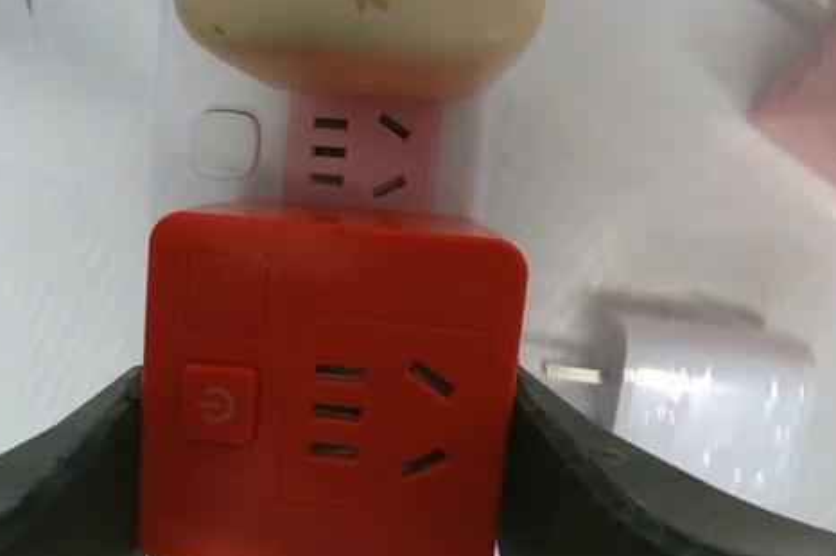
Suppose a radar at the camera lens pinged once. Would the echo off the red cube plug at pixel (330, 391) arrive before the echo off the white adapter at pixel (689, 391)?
yes
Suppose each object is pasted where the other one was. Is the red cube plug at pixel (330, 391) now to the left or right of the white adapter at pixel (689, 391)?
right
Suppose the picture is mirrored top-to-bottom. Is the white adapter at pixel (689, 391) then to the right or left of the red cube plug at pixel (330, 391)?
right
